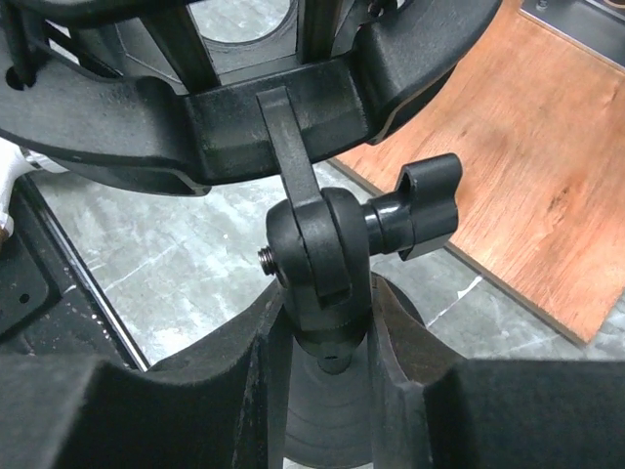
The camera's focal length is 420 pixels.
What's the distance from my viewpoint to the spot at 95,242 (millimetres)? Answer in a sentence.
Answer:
In camera coordinates, the spot at 95,242 has a depth of 288 millimetres.
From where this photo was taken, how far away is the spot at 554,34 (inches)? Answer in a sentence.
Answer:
The depth of the spot at 554,34 is 11.1 inches.
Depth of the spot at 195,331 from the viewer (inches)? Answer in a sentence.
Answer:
The spot at 195,331 lies at roughly 10.3 inches from the camera.
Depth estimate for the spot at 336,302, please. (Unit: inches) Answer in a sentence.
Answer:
From the lens, the spot at 336,302 is about 3.8 inches away.
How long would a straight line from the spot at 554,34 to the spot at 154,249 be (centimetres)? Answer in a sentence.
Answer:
Going straight from the spot at 554,34 to the spot at 154,249 covers 30.9 centimetres.
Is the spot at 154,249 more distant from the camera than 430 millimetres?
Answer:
No.
